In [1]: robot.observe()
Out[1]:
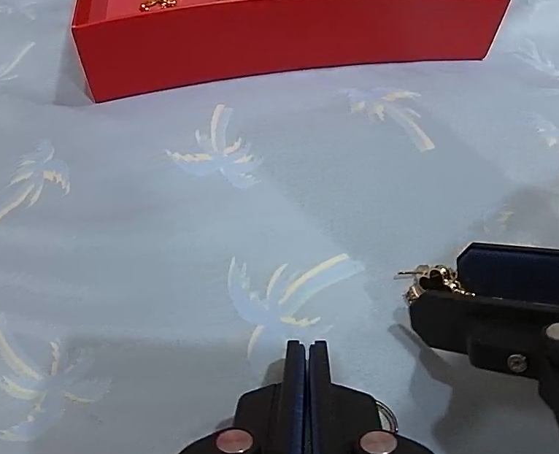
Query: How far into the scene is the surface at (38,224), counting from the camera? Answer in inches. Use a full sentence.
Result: Relative to the camera, the surface at (38,224) sits at a depth of 6 inches.
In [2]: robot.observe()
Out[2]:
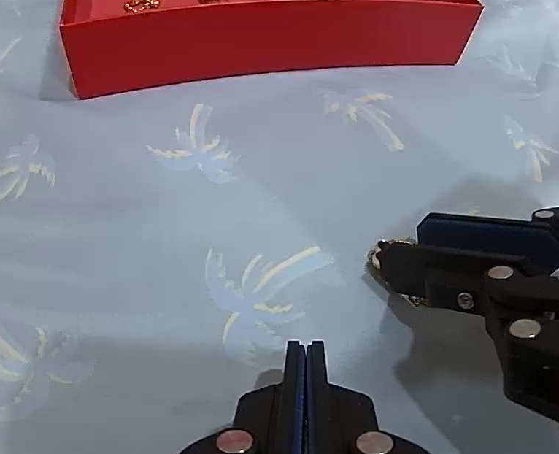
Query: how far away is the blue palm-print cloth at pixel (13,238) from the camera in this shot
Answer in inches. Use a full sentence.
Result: The blue palm-print cloth at pixel (13,238) lies at roughly 6 inches from the camera.
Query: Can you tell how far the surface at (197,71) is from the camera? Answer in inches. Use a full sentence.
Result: The distance from the camera to the surface at (197,71) is 9 inches.
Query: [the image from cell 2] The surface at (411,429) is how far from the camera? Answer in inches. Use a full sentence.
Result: From where the picture was taken, the surface at (411,429) is about 5 inches away.
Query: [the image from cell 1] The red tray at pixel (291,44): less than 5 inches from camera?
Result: no
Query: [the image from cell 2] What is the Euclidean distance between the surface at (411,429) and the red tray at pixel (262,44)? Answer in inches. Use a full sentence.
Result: The direct distance between the surface at (411,429) and the red tray at pixel (262,44) works out to 8 inches.
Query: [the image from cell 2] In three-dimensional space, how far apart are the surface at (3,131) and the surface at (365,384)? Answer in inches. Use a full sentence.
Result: The 3D distance between the surface at (3,131) and the surface at (365,384) comes to 8 inches.
